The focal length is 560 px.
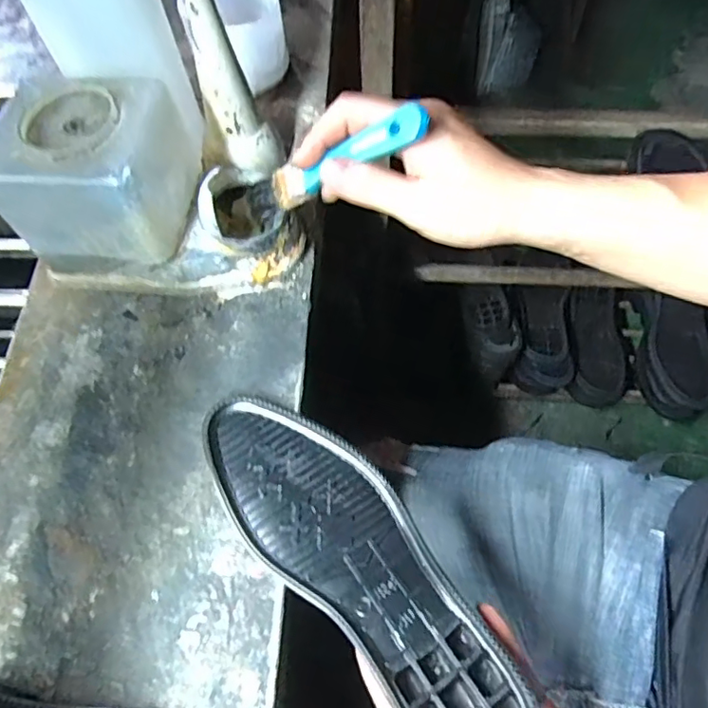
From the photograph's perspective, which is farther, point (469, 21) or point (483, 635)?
point (469, 21)

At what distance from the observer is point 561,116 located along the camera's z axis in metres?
0.868

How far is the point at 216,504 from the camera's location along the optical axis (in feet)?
1.210

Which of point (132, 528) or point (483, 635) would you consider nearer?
point (483, 635)

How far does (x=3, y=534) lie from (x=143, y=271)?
8.26 inches

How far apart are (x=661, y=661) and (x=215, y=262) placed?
415 mm

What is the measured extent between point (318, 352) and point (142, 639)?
0.826 meters

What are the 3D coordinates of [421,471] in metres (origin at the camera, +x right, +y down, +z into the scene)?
(0.069, 0.121, 0.568)

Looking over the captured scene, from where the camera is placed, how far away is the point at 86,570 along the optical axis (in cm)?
35.1

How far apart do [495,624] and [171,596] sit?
0.657ft

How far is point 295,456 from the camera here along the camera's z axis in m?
0.378

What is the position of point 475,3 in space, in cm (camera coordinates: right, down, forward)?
(29.1, -84.2, 140.8)

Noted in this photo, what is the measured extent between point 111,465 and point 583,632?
380mm

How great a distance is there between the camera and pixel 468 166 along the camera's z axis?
1.135 ft

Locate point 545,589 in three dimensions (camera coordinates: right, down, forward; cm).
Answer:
(16.2, 20.1, 46.6)

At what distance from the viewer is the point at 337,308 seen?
1.106 m

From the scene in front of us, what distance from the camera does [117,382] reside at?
1.371ft

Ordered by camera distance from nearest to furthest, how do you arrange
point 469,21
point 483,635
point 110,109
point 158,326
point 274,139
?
point 483,635, point 110,109, point 158,326, point 274,139, point 469,21

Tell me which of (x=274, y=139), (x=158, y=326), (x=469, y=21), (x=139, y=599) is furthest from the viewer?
(x=469, y=21)

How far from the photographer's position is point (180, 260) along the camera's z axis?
0.416 meters

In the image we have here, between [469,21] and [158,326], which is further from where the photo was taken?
[469,21]

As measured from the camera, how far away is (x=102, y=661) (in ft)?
1.068

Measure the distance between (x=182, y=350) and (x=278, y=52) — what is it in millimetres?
293
